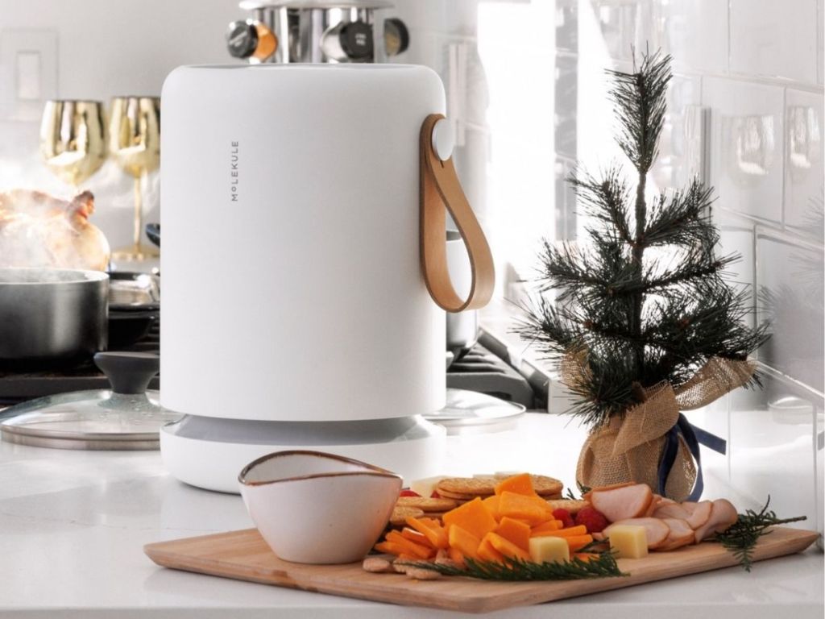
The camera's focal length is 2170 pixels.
**How far away from the viewer does the rosemary sprig near (531, 569) sit?**
Maybe 1.32m.

**Range to the white air purifier?**
1.57m.

**Judging from the image, how far is the white air purifier near (306, 266) from the white ceramic bowl near (318, 505)?**
0.26m

**I'd like the distance from the camera to the spot at pixel (225, 168).**
Roughly 1.58m from the viewpoint.

**Tell me how far into the scene the white ceramic bowl sits, measured from the camera.**
The white ceramic bowl sits about 1.37m away.

**What's the distance from my viewpoint to the burlap tree wrap?**
Roughly 1.53m from the viewpoint.

**From this vantage point, how far off is the spot at pixel (764, 461)?**
It's 1.57m away.

